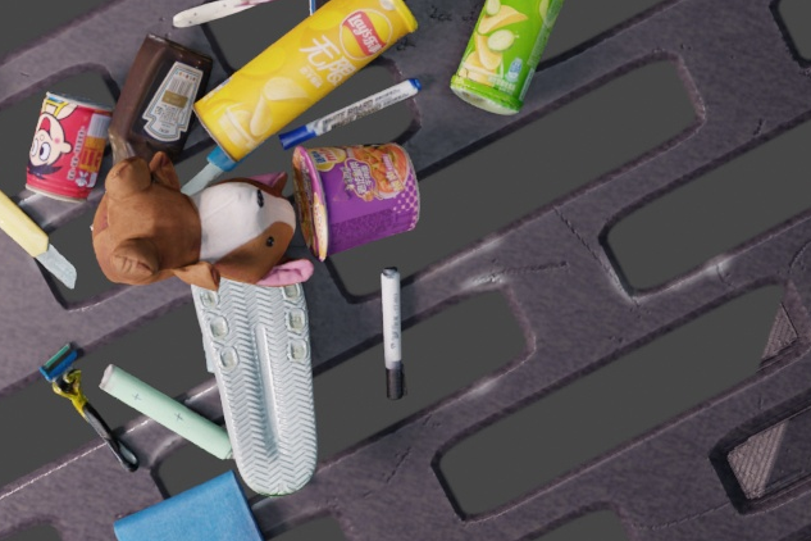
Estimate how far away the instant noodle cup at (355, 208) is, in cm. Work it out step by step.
Edges: (294, 201), (420, 201)
Physical size across the view ≈ 11.8 cm
Size in pixels = 420 - 294 = 126 px
Focal length ≈ 1180 px
Distance from the camera = focal length * physical size / size in pixels = 1180 * 11.8 / 126 = 110.5 cm
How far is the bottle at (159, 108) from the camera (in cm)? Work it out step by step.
Edges: (166, 38), (114, 165)
Physical size across the view ≈ 13.0 cm
Size in pixels = sqrt((166 - 114)^2 + (165 - 38)^2) = 137 px
Distance from the camera = focal length * physical size / size in pixels = 1180 * 13.0 / 137 = 112.0 cm
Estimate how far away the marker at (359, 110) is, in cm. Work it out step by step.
Edges: (280, 144), (420, 83)
Physical size across the view ≈ 14.8 cm
Size in pixels = sqrt((420 - 280)^2 + (144 - 83)^2) = 153 px
Distance from the camera = focal length * physical size / size in pixels = 1180 * 14.8 / 153 = 114.1 cm
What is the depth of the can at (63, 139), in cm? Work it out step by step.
Edges: (80, 100), (53, 198)
Physical size across the view ≈ 9.7 cm
Size in pixels = sqrt((80 - 53)^2 + (198 - 100)^2) = 102 px
Distance from the camera = focal length * physical size / size in pixels = 1180 * 9.7 / 102 = 112.2 cm
